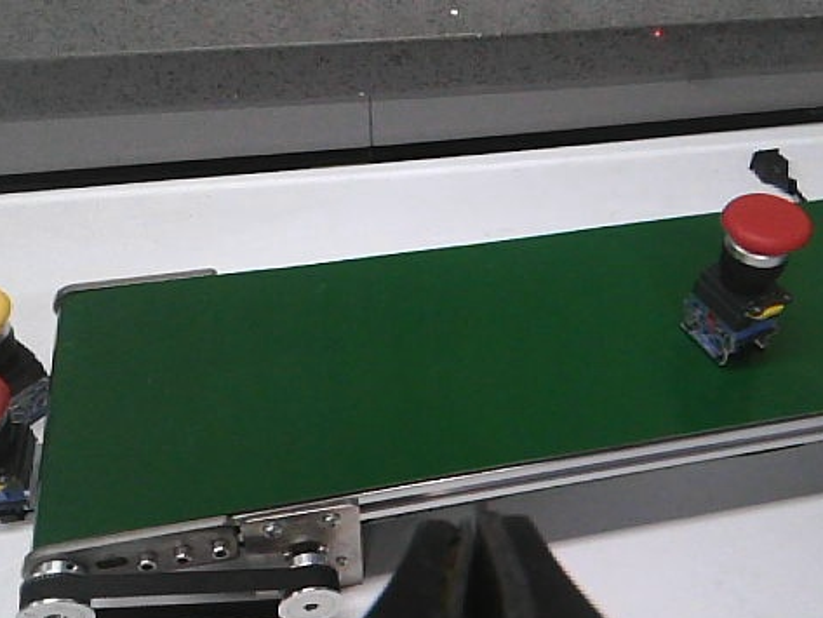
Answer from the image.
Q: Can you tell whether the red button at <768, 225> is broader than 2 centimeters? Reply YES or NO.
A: YES
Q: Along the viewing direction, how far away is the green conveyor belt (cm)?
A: ~39.3 centimeters
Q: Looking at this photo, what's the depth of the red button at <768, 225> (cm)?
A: ~36.7 centimeters
